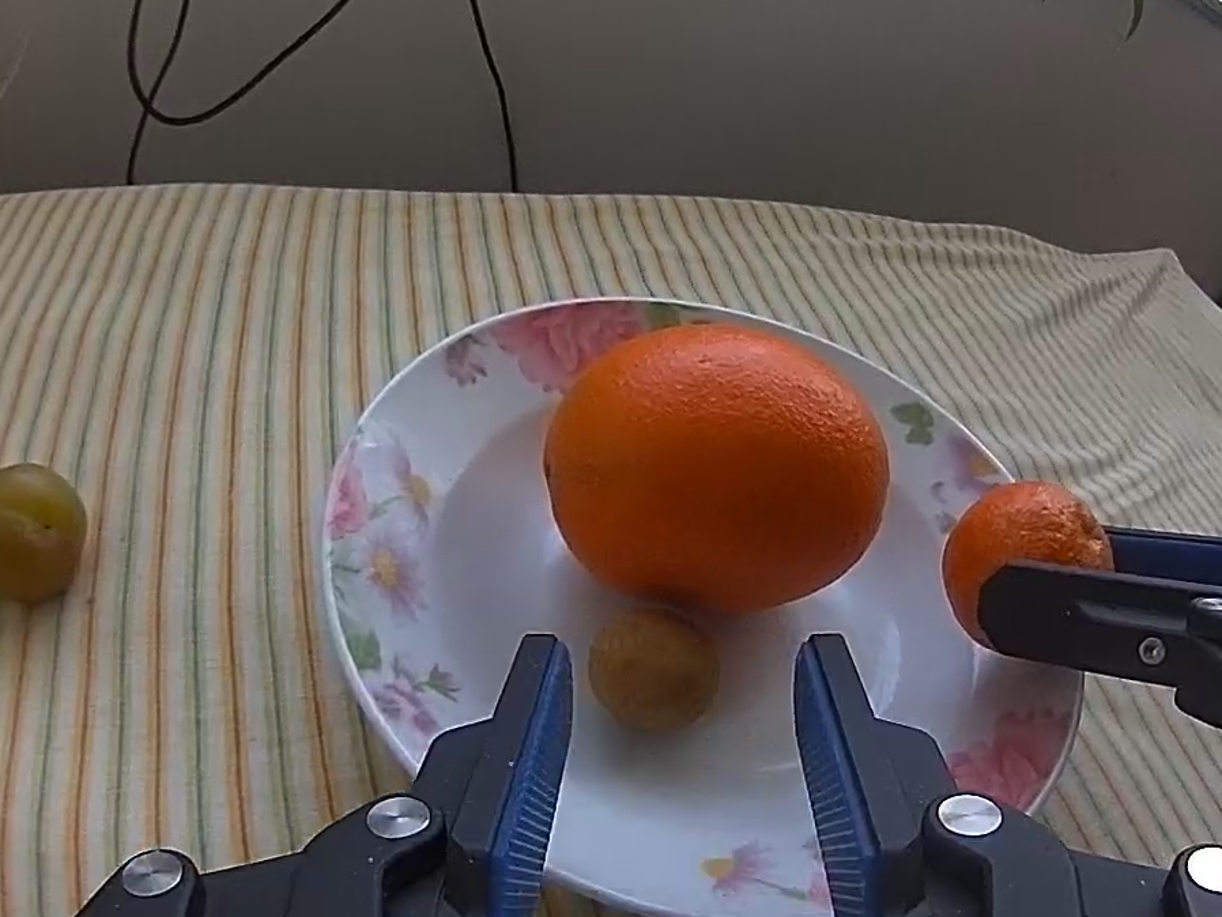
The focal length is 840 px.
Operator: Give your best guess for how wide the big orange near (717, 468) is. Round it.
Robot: 3 inches.
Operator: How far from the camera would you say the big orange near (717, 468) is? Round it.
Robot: 6 inches.
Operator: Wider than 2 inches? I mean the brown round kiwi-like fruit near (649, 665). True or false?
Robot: False.
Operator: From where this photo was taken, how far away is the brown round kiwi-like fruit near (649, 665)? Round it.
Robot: 6 inches.
